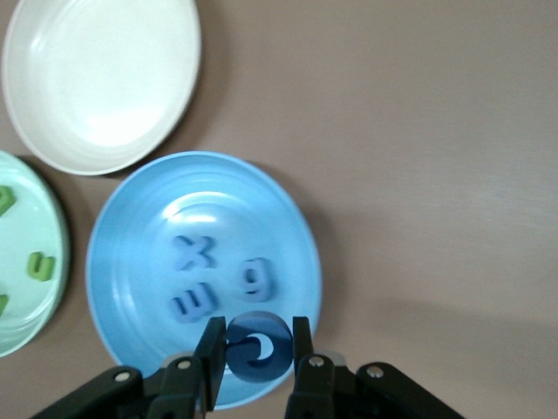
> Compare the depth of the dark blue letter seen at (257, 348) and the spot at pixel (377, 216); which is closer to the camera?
the dark blue letter seen at (257, 348)
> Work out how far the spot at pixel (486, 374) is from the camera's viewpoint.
approx. 23.1 cm
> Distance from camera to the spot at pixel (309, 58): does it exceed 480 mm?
no
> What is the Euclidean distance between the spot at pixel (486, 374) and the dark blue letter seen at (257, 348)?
approx. 18.3 cm
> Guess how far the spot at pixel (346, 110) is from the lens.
approx. 25.6 cm
